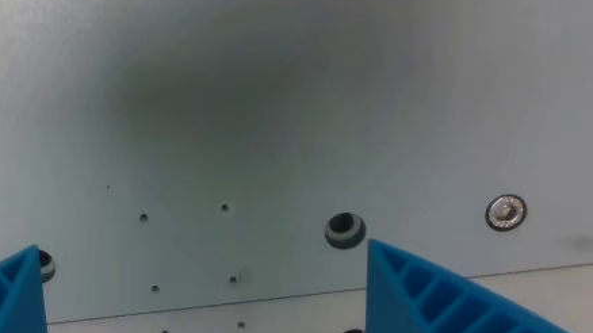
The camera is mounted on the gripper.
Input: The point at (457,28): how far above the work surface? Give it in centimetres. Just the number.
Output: 0.0
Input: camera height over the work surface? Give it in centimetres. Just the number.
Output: 33.6
